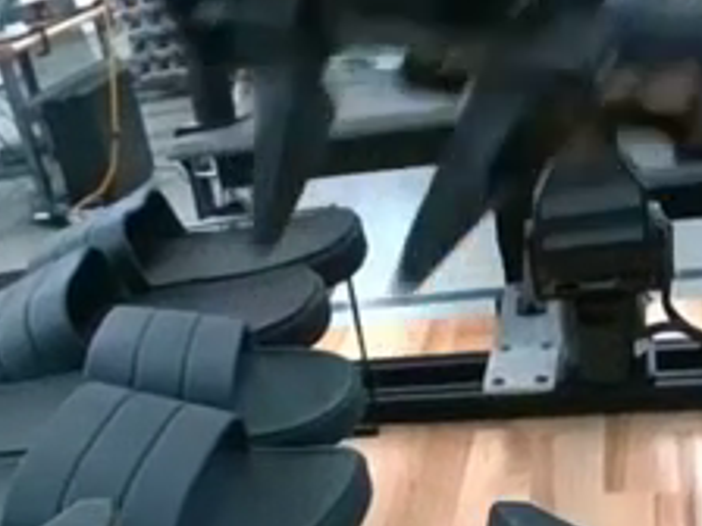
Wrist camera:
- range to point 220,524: 37 cm.
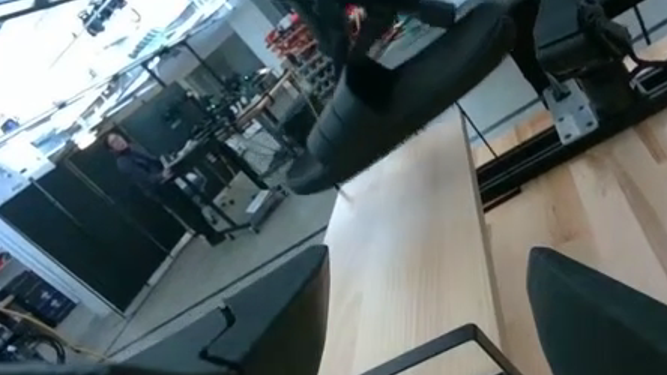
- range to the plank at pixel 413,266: 39 cm.
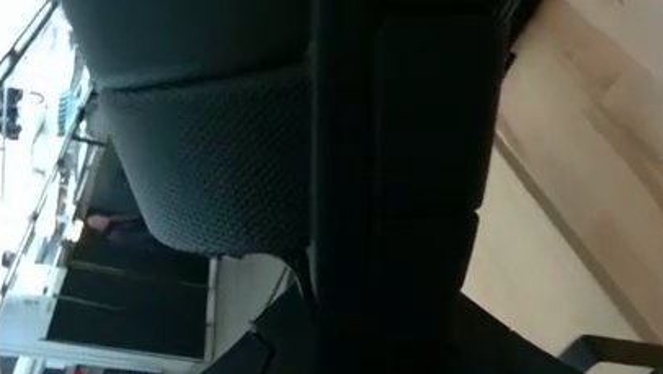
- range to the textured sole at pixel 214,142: 7 cm.
